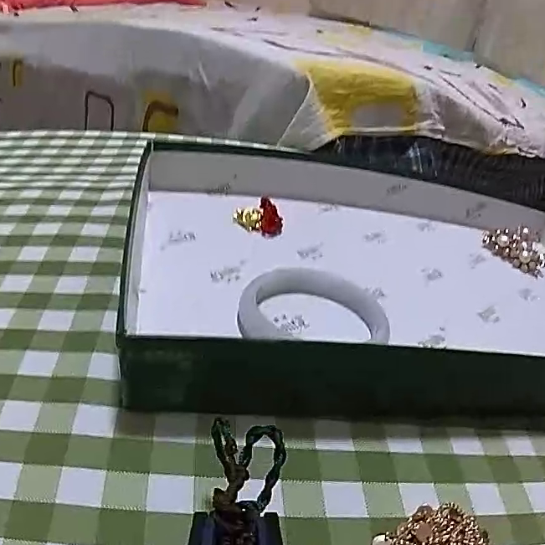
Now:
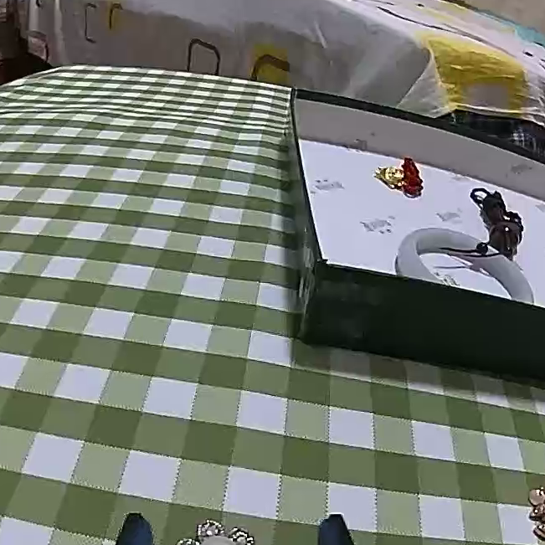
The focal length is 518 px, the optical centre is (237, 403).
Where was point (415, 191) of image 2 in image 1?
[274, 230]
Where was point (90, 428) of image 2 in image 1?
out of view
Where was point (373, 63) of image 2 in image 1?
[254, 98]
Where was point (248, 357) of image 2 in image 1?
[71, 432]
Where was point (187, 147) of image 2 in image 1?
[47, 216]
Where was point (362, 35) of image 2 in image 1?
[243, 71]
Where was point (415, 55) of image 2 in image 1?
[294, 85]
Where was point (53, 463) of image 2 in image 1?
out of view
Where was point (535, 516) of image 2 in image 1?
out of view
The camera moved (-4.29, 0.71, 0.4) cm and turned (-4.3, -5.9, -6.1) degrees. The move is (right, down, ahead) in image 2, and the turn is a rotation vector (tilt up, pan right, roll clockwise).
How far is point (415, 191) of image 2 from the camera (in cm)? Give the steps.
In image 1: (274, 230)
Lens distortion: too large to triangulate
Estimated depth ≈ 27.6 cm
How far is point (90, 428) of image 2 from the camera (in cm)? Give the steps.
In image 1: out of view, so can't triangulate
Estimated depth ≈ 14.9 cm
